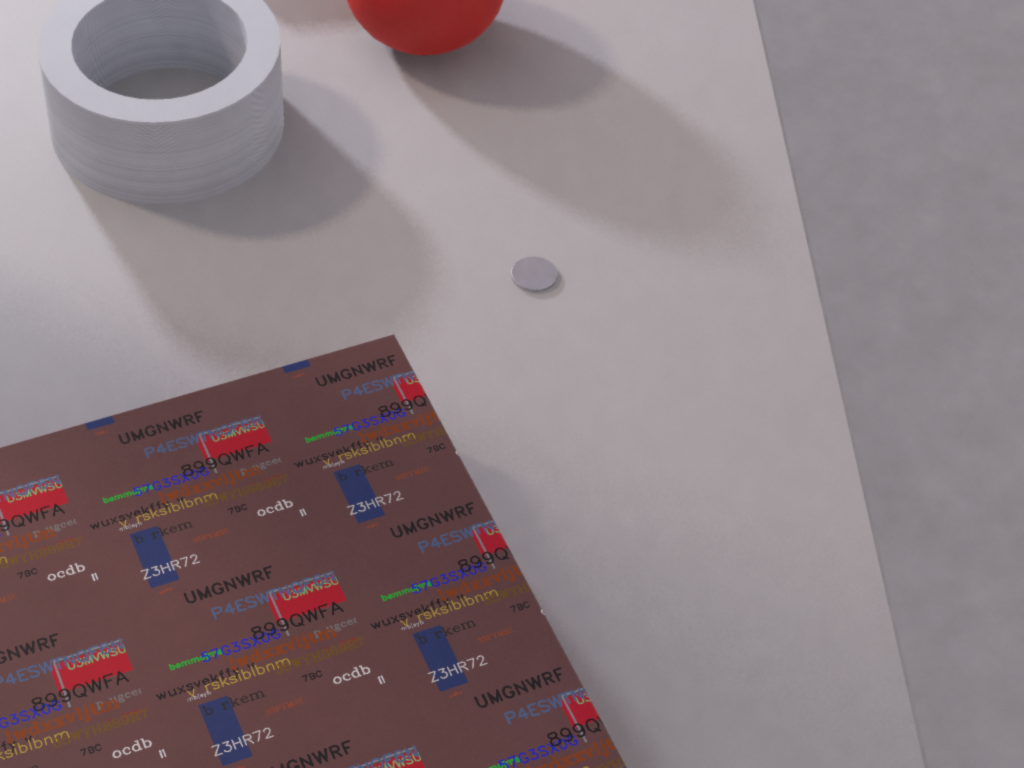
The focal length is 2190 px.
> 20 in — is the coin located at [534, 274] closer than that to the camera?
Nope.
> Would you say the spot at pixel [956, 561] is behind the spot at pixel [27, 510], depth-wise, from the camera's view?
Yep.
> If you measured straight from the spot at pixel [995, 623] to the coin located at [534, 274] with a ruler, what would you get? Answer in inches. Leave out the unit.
40.3
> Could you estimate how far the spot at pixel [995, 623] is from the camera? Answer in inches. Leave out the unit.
72.5
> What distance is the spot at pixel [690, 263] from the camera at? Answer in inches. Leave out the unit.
37.2
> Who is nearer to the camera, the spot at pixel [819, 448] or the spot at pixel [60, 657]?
spot at pixel [60, 657]
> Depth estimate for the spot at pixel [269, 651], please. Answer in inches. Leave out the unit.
29.1
